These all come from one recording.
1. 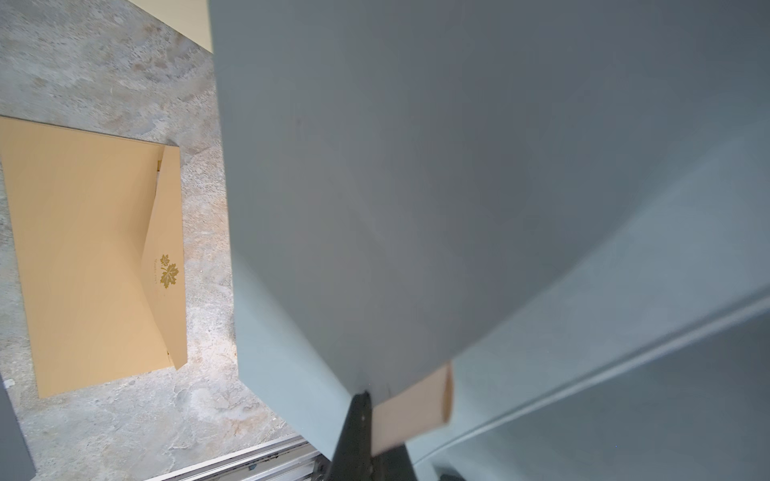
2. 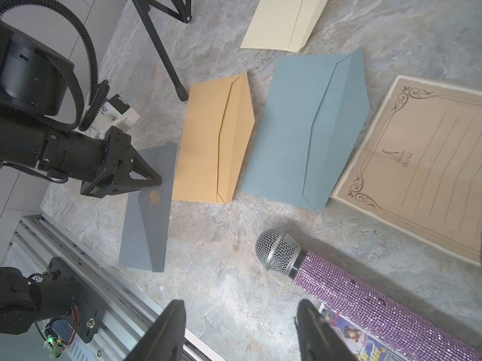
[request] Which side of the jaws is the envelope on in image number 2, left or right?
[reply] right
